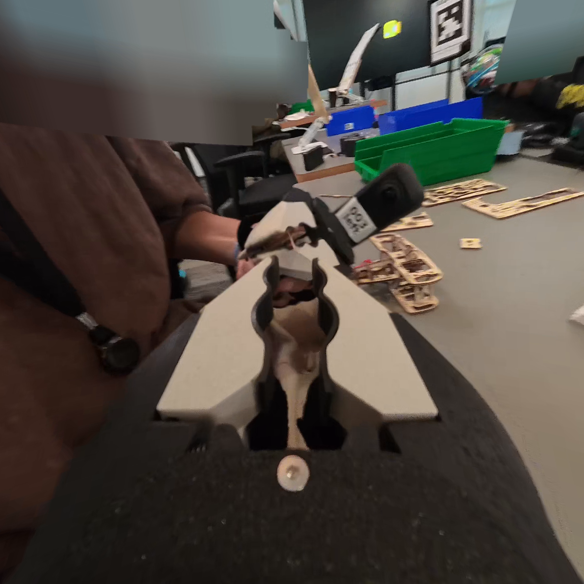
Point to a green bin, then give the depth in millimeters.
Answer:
(435, 151), 593 millimeters

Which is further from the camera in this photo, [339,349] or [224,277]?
[224,277]

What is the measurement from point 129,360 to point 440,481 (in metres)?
0.275

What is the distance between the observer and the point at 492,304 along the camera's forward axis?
30.0cm

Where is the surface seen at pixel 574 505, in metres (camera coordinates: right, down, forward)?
(0.171, 0.129, 0.160)

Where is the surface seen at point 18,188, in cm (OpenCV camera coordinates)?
(-20.9, -7.9, 21.0)

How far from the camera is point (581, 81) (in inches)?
37.99

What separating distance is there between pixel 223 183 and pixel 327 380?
157.6cm

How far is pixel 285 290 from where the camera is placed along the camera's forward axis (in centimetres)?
24.1

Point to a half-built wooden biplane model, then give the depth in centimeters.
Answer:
(404,276), 30.3 centimeters

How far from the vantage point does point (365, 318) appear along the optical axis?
0.302 ft

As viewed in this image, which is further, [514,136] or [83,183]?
[514,136]

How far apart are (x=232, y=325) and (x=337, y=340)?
0.035 meters

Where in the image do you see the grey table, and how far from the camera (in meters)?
[497, 314], 0.287 meters

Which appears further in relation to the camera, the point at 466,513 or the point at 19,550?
the point at 19,550

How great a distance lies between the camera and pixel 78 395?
217mm

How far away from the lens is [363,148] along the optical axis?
0.769 metres

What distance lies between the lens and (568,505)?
160mm

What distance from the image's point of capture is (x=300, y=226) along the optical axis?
0.655 feet

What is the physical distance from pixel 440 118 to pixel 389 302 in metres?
0.885
